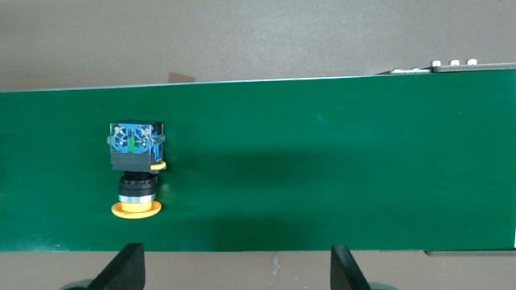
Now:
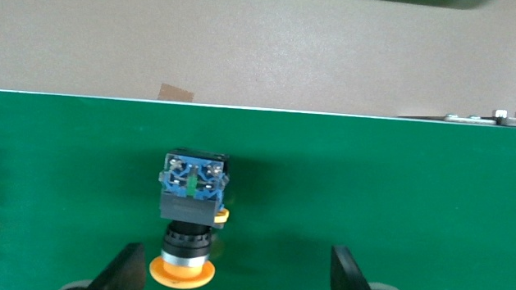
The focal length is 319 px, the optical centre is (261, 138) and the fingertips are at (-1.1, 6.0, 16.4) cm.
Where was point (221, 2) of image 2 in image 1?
[209, 0]
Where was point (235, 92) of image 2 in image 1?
[229, 73]
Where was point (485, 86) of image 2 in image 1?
[435, 43]
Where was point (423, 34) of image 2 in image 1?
[378, 6]
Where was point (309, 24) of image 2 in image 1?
[282, 9]
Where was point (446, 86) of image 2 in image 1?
[403, 47]
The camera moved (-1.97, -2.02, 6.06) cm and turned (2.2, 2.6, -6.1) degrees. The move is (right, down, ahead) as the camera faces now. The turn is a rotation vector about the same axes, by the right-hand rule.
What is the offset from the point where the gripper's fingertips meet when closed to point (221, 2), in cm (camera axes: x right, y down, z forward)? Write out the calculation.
In image 1: (209, 0)
Lens distortion: small, but the point shifts too little to triangulate reliably
Depth by eye ≈ 26.1 cm
Right of the camera = (x − centre x) × depth ÷ focal length = (221 − 261) × 26.1 ÷ 319 = -3.3 cm
Down from the camera = (y − centre y) × depth ÷ focal length = (2 − 138) × 26.1 ÷ 319 = -11.1 cm
From the fingertips = (right, down, depth) − fingertips = (-3.3, -11.1, 26.1) − (-1.1, 6.0, 16.4) = (-2.2, -17.1, 9.7) cm
Between the fingers? no
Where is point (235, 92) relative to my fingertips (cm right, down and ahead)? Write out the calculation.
In image 1: (229, 73)
Lens distortion: small
Without the rotation = (229, 73) rotated by (-2.2, -2.6, 6.1) degrees = (221, 82)
Parallax in x = 221 − 235 = -14 px
Pixels from centre = 221 − 261 = -40 px
Depth = (focal length × move right − pixels from centre × move ahead) ÷ parallax = (319 × (-1.97) − (-40) × 6.06) ÷ (-14) = (-628.43 − (-242.4)) ÷ (-14) = -386.03 ÷ (-14) = 27.6 cm
Right of the camera = (x − centre x) × depth ÷ focal length = (235 − 261) × 27.6 ÷ 319 = -2.2 cm
Down from the camera = (y − centre y) × depth ÷ focal length = (92 − 138) × 27.6 ÷ 319 = -4.0 cm
From the fingertips = (right, down, depth) − fingertips = (-2.2, -4.0, 27.6) − (-1.1, 6.0, 16.4) = (-1.1, -10.0, 11.2) cm
Between the fingers? no
